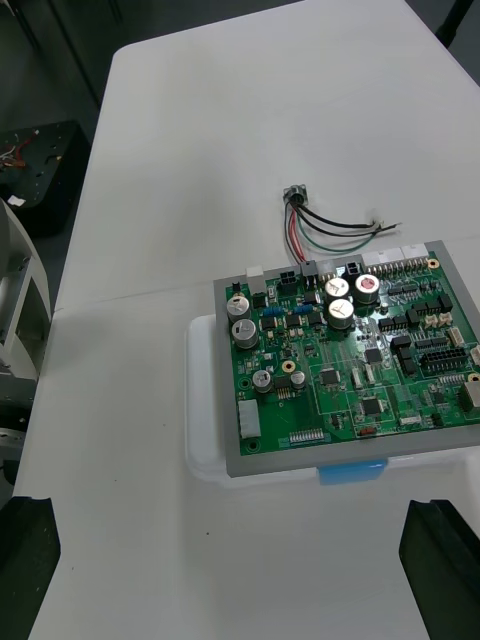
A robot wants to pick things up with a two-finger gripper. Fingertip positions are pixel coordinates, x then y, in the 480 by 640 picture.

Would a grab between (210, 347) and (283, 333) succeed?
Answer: Yes

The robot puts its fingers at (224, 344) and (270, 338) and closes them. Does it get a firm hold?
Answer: Yes

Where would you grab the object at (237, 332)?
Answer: [[221, 345], [271, 330]]

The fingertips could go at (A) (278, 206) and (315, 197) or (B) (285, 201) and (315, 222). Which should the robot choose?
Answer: A

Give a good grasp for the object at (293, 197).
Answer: [[287, 218], [313, 208]]

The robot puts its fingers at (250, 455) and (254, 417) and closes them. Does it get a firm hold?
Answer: No

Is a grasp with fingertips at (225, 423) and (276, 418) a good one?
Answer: Yes

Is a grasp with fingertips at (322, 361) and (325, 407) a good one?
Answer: No

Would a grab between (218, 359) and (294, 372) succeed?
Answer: No

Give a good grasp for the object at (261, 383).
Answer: [[239, 379], [321, 389]]

